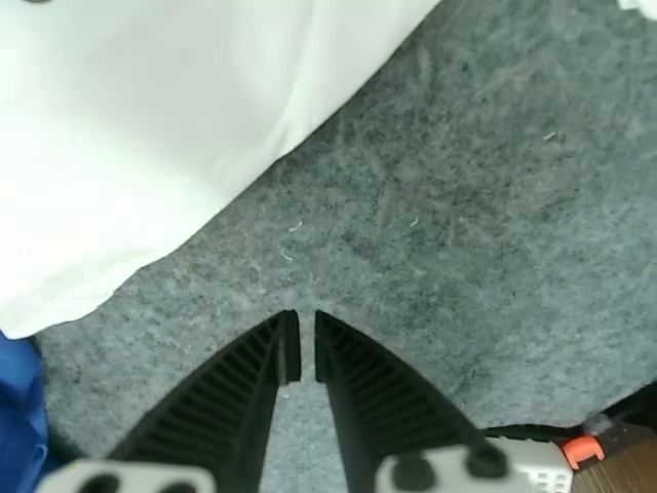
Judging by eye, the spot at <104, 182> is 12.3 cm from the camera.
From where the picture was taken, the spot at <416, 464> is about 7.4 cm away.
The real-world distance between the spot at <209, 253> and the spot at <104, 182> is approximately 4.4 cm.
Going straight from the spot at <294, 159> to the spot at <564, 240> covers 10.4 cm.
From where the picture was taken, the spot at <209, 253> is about 15.8 cm away.
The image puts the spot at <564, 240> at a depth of 17.0 cm.
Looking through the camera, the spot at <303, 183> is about 14.7 cm away.
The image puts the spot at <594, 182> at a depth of 15.7 cm.
